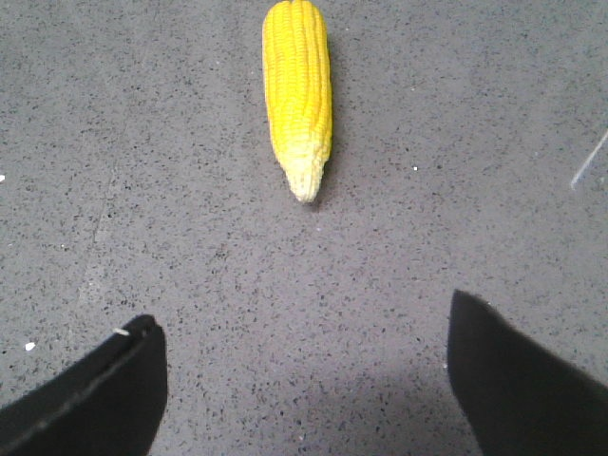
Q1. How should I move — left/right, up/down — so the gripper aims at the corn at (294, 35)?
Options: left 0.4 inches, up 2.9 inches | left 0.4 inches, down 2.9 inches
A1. left 0.4 inches, up 2.9 inches

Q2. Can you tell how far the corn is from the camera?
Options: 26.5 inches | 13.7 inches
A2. 13.7 inches

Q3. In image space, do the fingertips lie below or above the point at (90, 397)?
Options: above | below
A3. above

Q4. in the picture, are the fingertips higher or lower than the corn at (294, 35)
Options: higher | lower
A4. lower

